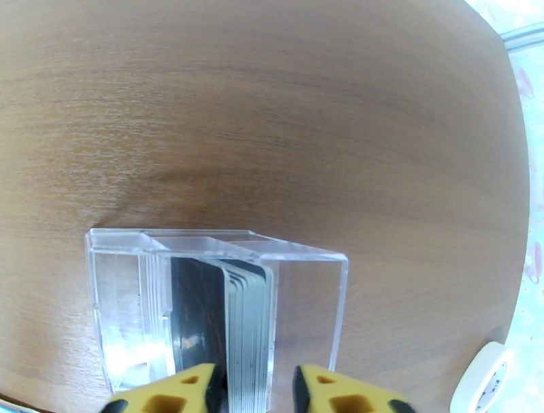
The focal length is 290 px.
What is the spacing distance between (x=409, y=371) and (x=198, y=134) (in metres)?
0.254

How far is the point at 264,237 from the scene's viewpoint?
0.525 feet

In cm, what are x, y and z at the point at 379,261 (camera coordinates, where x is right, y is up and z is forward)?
(7.6, -2.4, 18.4)

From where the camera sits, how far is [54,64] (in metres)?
0.113

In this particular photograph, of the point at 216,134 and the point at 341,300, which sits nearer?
the point at 216,134

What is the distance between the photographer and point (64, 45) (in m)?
0.112

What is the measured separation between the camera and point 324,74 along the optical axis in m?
0.161

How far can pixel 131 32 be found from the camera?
12.5 centimetres

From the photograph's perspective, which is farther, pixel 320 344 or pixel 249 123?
pixel 320 344

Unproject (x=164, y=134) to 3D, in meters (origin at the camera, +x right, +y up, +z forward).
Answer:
(-0.054, 0.049, 0.140)

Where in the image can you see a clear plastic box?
(309, 312)

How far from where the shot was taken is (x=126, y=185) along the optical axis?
13.7cm

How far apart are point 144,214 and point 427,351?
0.841ft

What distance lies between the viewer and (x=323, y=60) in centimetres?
16.0

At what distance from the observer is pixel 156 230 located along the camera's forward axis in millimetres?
143

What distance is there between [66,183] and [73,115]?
3.9 centimetres

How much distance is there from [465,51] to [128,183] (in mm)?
346

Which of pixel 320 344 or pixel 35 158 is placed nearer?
pixel 35 158
